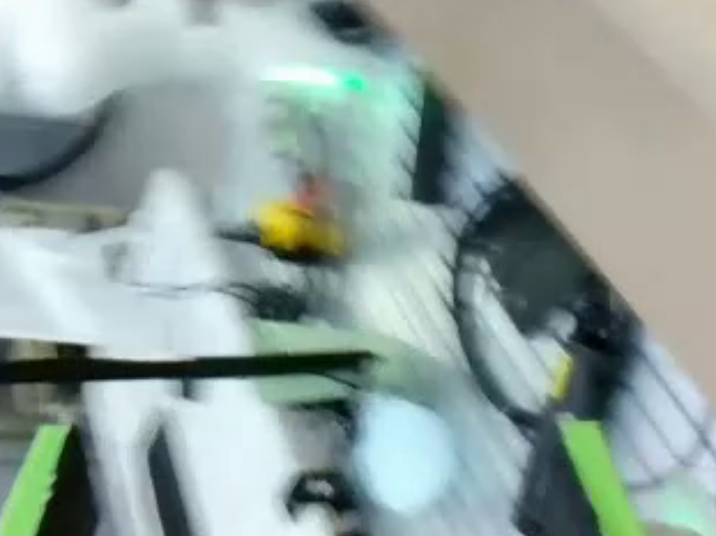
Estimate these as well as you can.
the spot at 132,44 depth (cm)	87.1
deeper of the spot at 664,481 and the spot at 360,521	spot at 360,521
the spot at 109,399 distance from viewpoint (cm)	155.4
